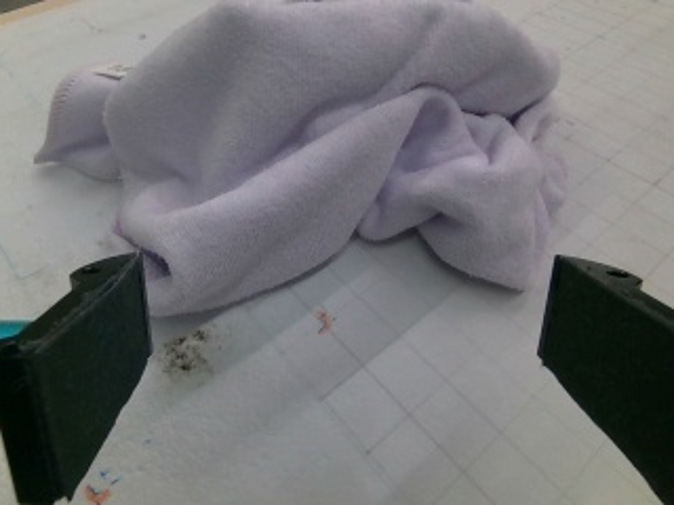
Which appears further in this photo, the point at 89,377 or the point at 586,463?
the point at 586,463

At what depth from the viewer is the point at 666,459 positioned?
7.3 centimetres

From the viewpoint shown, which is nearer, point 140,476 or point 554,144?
point 140,476

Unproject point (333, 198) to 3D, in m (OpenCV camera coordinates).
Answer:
(-0.002, -0.021, 0.178)

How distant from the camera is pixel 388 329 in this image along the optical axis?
184 millimetres

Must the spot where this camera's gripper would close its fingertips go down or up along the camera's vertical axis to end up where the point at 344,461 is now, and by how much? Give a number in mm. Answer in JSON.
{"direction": "down", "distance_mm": 62}

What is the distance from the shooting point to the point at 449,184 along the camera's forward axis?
18.0 centimetres

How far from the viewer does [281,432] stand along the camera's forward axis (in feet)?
0.514

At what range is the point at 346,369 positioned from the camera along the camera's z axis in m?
0.173

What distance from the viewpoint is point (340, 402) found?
16.5cm

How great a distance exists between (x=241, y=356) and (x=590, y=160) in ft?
0.676

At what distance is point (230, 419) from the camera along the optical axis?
6.23 inches

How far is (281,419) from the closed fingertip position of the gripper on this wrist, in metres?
0.071

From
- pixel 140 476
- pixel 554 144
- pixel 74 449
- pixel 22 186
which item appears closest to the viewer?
pixel 74 449

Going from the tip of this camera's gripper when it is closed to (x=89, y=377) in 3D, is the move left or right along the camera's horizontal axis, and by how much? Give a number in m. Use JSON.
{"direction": "left", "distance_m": 0.040}

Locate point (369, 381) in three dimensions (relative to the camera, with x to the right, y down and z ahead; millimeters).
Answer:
(12, 48, 170)

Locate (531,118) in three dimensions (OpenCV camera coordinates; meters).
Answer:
(0.093, -0.065, 0.228)

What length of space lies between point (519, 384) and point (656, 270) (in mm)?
88

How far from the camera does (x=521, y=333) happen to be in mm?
185

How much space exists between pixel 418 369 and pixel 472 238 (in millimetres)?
55

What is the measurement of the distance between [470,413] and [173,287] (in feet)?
0.377

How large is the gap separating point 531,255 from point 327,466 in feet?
0.377

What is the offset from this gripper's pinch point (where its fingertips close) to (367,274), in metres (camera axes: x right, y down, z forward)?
(0.013, 0.002, 0.086)

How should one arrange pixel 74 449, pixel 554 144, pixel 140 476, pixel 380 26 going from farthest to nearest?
pixel 554 144 > pixel 380 26 > pixel 140 476 > pixel 74 449

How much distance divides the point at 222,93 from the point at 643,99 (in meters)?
0.257

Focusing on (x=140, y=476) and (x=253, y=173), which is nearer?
(x=140, y=476)

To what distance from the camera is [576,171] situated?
246mm
